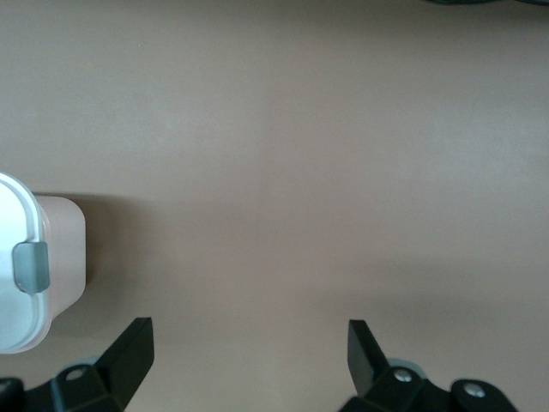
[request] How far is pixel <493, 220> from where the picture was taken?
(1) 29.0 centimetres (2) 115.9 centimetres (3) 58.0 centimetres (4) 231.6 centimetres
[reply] (3)
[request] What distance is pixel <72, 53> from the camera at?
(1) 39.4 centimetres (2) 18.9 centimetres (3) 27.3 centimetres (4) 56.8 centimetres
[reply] (4)
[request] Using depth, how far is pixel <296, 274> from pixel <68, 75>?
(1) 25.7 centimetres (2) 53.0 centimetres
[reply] (2)
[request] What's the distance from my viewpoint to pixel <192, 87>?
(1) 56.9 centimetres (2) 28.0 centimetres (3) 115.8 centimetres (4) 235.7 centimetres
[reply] (1)
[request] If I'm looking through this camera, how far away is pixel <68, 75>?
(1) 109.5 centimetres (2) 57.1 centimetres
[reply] (2)
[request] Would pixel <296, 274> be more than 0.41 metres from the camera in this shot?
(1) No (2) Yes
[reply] (2)
